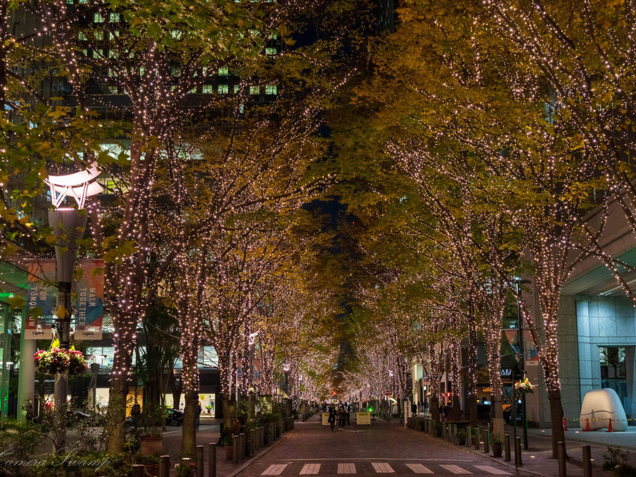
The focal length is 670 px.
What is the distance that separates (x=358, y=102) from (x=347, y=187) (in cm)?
279

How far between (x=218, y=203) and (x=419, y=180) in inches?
271

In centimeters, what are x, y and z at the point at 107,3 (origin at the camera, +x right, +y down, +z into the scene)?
(-345, -386, 1113)

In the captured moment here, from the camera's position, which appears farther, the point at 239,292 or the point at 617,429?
the point at 617,429

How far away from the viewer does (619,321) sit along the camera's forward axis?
39.7 meters

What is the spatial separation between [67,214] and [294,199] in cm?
1067

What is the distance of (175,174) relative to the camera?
17.5 m

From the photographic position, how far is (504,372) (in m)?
55.3

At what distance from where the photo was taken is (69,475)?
36.7 feet

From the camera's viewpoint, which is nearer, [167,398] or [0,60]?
[0,60]

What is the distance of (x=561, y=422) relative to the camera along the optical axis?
1898cm

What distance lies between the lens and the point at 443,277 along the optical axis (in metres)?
30.4

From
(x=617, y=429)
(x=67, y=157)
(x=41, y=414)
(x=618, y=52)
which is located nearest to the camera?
(x=67, y=157)

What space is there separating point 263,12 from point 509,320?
4188cm

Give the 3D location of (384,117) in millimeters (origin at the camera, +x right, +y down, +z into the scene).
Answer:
(1944, -3572, 19823)

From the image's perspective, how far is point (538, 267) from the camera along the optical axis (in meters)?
19.4

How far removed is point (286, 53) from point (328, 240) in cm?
1825

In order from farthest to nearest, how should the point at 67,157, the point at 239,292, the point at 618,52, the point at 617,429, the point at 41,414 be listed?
the point at 617,429 → the point at 239,292 → the point at 618,52 → the point at 41,414 → the point at 67,157

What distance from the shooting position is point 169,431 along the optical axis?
42.4 m

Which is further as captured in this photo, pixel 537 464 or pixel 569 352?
pixel 569 352

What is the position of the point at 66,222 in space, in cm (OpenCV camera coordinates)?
(-447, -29, 1211)

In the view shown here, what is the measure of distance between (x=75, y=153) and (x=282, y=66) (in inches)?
342

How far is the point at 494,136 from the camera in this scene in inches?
670
